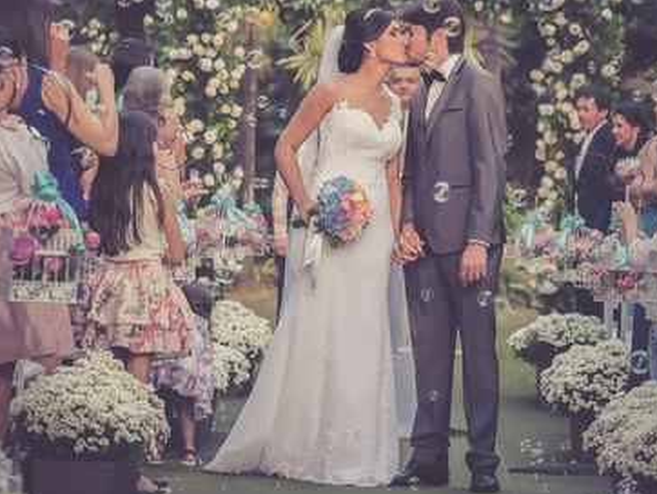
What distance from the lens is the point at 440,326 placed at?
406 inches

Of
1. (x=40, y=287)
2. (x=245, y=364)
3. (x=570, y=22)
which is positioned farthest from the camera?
(x=570, y=22)

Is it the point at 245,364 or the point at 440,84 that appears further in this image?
the point at 245,364

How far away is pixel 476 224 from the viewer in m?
9.98

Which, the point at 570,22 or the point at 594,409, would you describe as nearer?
the point at 594,409

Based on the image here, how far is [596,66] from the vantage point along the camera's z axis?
1827 centimetres

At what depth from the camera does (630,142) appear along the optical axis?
13.0 meters

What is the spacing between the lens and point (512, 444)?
12.3 meters

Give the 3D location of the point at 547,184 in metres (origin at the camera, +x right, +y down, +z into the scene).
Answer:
(1.79, -0.51, 18.16)

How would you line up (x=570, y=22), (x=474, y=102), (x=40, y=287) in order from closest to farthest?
(x=40, y=287) < (x=474, y=102) < (x=570, y=22)

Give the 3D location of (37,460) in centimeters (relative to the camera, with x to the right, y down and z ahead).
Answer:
(-114, 83, 873)

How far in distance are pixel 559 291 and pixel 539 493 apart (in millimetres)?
6669

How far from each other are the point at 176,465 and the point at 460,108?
7.46 feet

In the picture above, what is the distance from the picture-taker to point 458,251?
10.2 metres

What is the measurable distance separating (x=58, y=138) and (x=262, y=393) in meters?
2.44

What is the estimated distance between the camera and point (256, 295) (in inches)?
942

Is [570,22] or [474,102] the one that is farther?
[570,22]

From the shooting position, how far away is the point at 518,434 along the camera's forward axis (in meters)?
12.8

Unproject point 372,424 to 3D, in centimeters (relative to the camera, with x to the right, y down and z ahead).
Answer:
(21, 84, 1056)

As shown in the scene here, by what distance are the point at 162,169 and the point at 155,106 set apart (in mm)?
575

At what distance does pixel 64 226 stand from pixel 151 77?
92.1 inches

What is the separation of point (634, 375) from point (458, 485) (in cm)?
145

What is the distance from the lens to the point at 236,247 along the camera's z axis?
42.5ft
